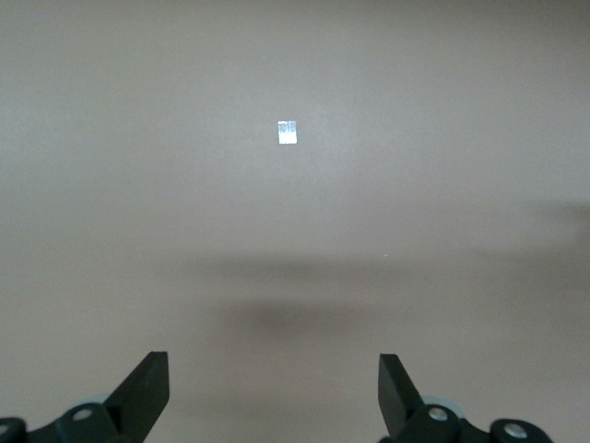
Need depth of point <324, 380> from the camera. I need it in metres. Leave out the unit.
0.53

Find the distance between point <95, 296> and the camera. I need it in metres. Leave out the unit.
0.53

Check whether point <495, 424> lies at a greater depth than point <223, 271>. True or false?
false

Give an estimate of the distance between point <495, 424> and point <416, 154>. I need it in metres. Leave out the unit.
0.44

